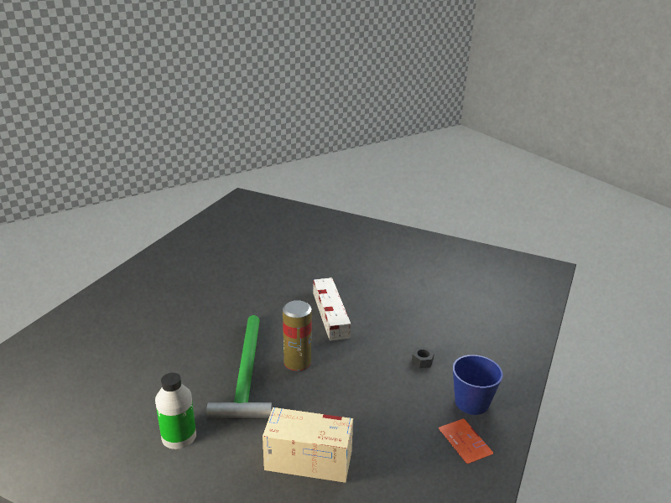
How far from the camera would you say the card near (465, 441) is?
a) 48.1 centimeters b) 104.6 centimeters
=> b)
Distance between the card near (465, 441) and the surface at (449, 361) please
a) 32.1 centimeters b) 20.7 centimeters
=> b)
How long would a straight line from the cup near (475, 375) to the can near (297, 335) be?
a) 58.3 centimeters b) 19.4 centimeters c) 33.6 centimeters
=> c)
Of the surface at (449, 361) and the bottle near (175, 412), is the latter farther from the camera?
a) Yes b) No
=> b)
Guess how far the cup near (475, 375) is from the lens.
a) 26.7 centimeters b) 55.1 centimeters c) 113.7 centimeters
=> c)
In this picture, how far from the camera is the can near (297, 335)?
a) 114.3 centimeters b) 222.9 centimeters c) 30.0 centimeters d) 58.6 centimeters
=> a)
